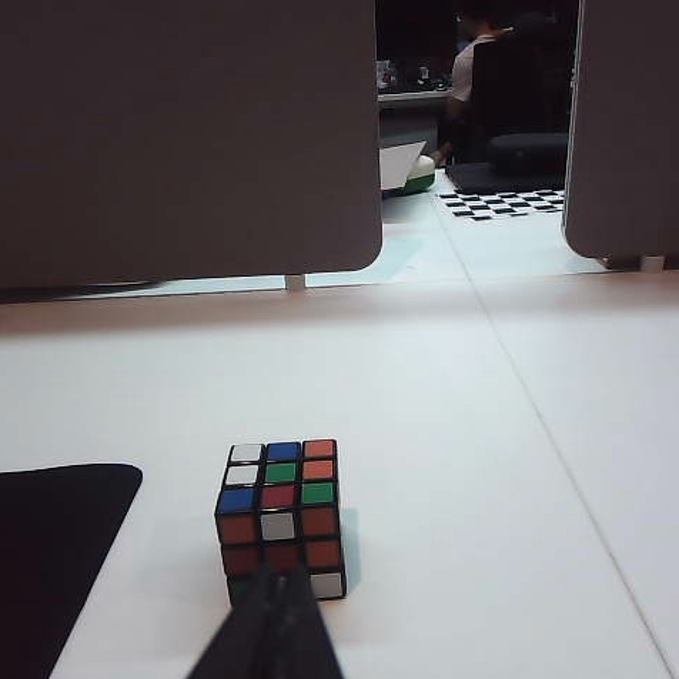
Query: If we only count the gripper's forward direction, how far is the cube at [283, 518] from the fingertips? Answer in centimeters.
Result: 15.1 centimeters
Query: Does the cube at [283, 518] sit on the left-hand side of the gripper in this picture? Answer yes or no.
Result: yes
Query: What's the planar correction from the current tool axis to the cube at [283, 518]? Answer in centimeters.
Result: left 2.4 centimeters, down 14.7 centimeters
